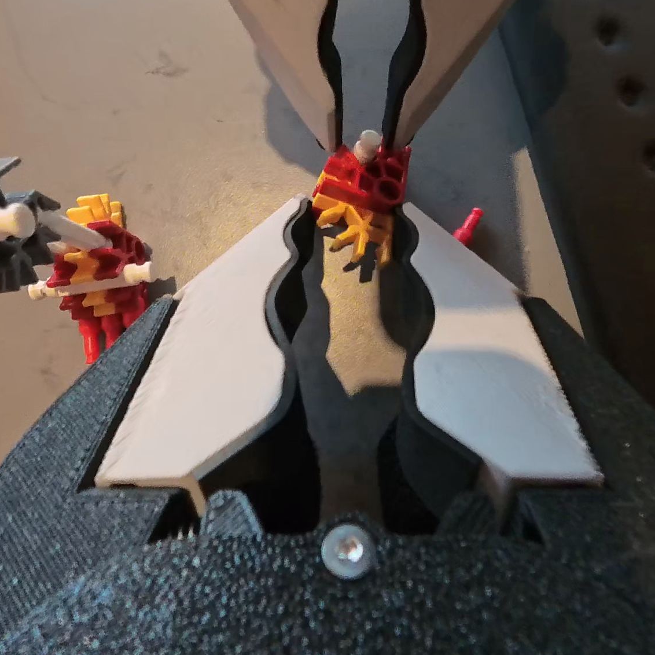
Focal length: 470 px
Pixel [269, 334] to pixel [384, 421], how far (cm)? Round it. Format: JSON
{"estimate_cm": 7}
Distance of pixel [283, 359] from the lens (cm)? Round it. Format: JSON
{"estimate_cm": 8}
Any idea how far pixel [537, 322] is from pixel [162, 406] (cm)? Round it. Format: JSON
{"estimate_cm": 7}
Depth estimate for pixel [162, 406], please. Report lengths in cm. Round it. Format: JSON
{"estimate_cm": 8}
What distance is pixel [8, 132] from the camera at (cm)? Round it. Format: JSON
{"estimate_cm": 16}
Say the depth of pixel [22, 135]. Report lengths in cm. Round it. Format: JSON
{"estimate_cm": 16}
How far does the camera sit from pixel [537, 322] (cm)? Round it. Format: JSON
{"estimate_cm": 9}
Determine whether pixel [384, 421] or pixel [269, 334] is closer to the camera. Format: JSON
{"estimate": "pixel [269, 334]"}
